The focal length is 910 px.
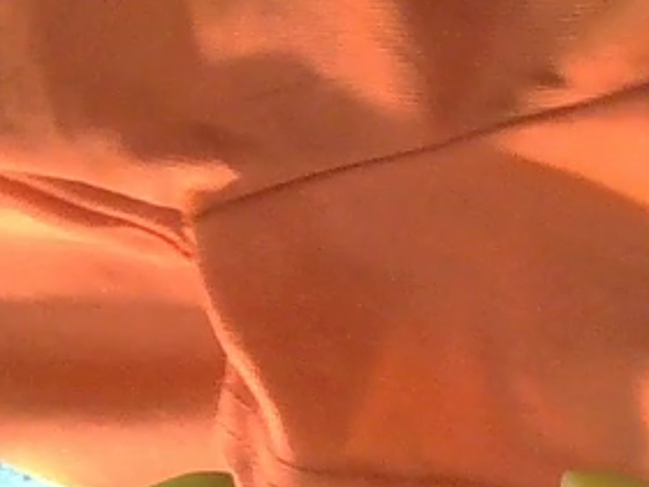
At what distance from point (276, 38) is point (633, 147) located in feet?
0.244

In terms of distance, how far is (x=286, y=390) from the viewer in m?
0.178

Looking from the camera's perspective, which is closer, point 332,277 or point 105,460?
point 332,277

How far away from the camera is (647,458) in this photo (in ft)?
0.571

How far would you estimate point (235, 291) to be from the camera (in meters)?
0.182

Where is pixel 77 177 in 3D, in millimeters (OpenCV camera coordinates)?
(-56, -15, 212)

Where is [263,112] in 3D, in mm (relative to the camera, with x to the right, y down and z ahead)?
(-12, -27, 186)

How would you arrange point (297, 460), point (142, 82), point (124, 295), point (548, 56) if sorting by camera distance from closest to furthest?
1. point (548, 56)
2. point (297, 460)
3. point (142, 82)
4. point (124, 295)

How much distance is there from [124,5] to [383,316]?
93 millimetres

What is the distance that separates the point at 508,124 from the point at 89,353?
139 mm

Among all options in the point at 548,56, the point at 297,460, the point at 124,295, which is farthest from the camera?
the point at 124,295

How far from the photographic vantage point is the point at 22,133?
0.718 feet

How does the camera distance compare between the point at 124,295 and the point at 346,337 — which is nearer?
the point at 346,337

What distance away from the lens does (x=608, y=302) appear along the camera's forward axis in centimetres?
16.7

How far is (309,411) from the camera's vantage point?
0.178 metres

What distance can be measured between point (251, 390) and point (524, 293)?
59 millimetres

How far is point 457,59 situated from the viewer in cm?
16.2

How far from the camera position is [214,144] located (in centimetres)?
19.0

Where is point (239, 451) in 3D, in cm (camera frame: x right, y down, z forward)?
(-1.7, 4.2, 19.0)

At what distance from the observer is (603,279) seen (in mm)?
166

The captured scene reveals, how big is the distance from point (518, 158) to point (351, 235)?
1.44 inches

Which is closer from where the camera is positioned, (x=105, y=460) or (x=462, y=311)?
(x=462, y=311)
